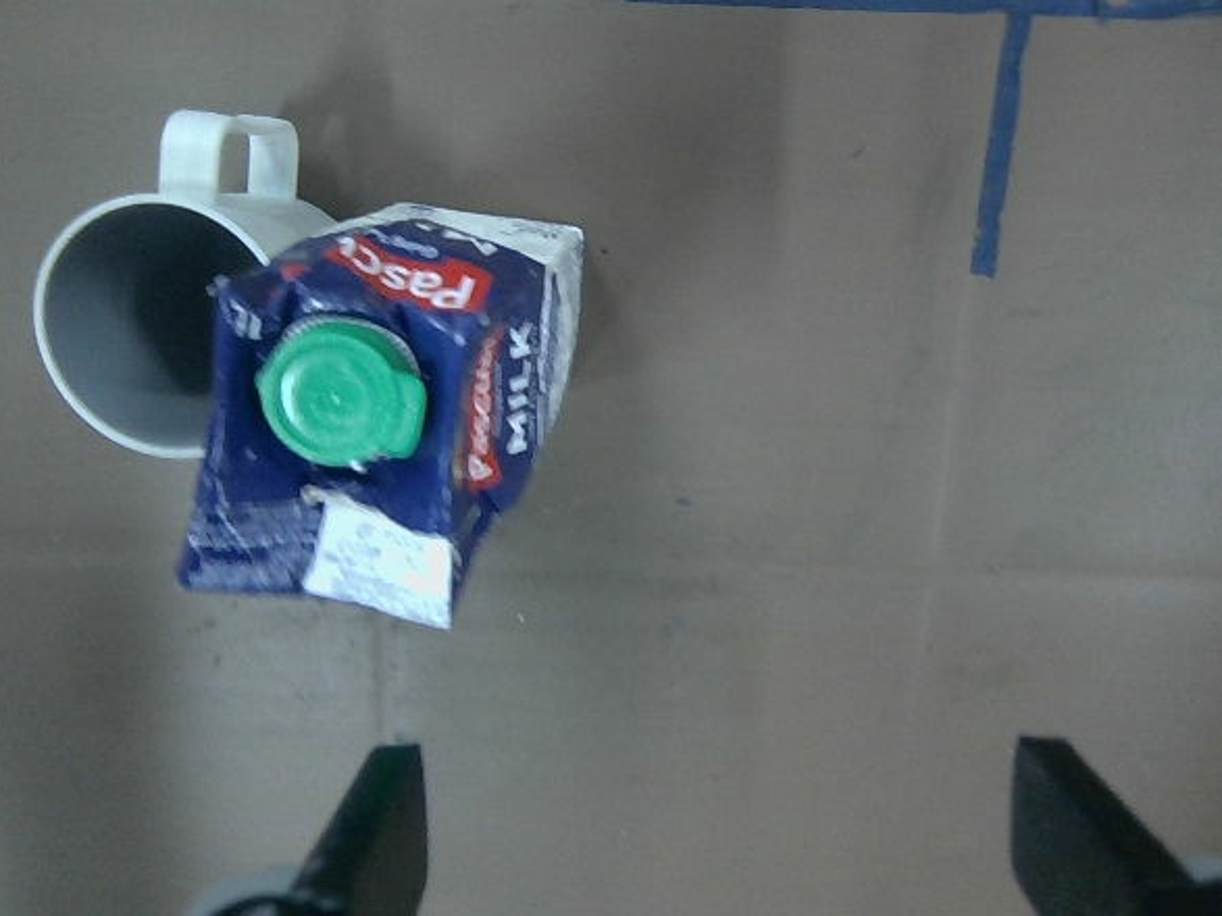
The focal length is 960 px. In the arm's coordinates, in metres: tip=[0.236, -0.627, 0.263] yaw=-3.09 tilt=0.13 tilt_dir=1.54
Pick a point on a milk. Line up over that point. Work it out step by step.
Milk: at (377, 427)
Going straight down, the gripper lands at: (678, 419)
Offset right in the picture ≈ -0.071 m
Offset up in the picture ≈ 0.043 m
Picture right, in the arm's axes = (cos(yaw), sin(yaw)) = (cos(-3.09), sin(-3.09)) = (-0.999, -0.052)
Picture up, in the arm's axes = (-sin(yaw), cos(yaw)) = (0.052, -0.999)
Move = offset right × picture right + offset up × picture up = -0.071 × (-0.999, -0.052) + 0.043 × (0.052, -0.999) = (0.073, -0.039) m
New position = tip + move = (0.236, -0.627) + (0.073, -0.039) = (0.309, -0.666) m
Length of the move = √(0.073² + (-0.039)²) = 0.083 m
Lined up before moving (within 0.02 m)? 0.083 ≥ 0.02, so no
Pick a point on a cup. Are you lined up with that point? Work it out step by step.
Cup: at (128, 325)
Going straight down, the gripper lands at: (678, 419)
Offset right in the picture ≈ -0.193 m
Offset up in the picture ≈ 0.050 m
Picture right, in the arm's axes = (cos(yaw), sin(yaw)) = (cos(-3.09), sin(-3.09)) = (-0.999, -0.052)
Picture up, in the arm's axes = (-sin(yaw), cos(yaw)) = (0.052, -0.999)
Move = offset right × picture right + offset up × picture up = -0.193 × (-0.999, -0.052) + 0.050 × (0.052, -0.999) = (0.195, -0.040) m
New position = tip + move = (0.236, -0.627) + (0.195, -0.040) = (0.431, -0.667) m
Length of the move = √(0.195² + (-0.040)²) = 0.199 m
Lined up (within 0.02 m)? 0.199 ≥ 0.02, so no
